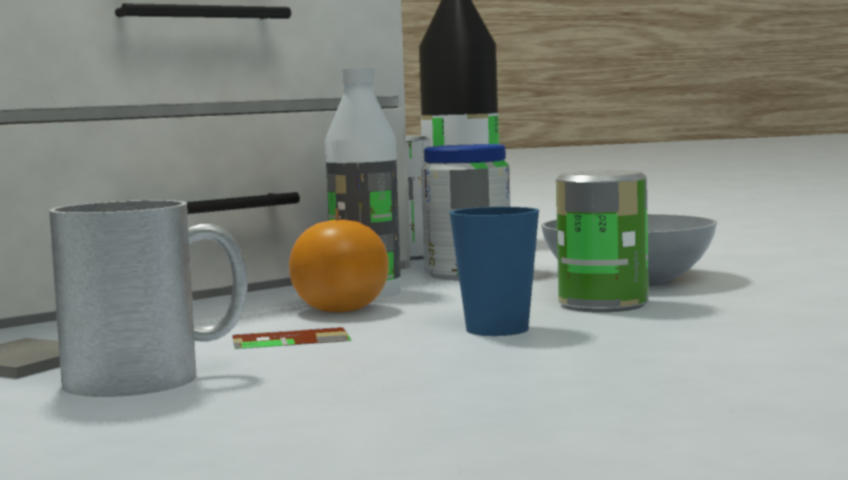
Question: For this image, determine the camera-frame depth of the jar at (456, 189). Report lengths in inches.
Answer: The camera is 45.6 inches from the jar at (456, 189).

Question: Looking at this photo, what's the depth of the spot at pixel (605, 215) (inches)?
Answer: Roughly 38.1 inches from the viewpoint.

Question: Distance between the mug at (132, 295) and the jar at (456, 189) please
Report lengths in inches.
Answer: Looks like 18.4 inches.

